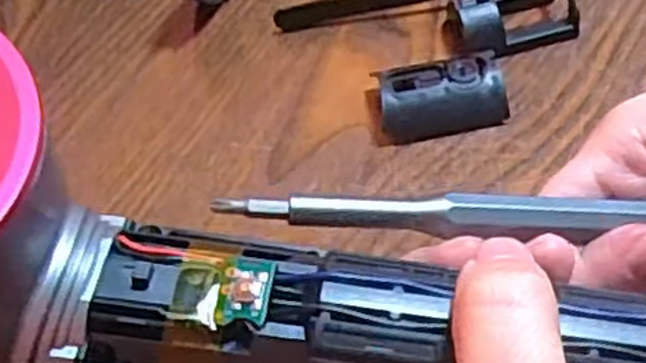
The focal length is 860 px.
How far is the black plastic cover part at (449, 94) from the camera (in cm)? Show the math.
Edge pixels: (373, 113), (506, 87)
True size ≈ 4.7 cm
Size in the image = √((506 − 373)² + (113 − 87)²) = 136 px
Depth = focal length × true size / size in the image = 860 × 4.7 / 136 = 29.7 cm
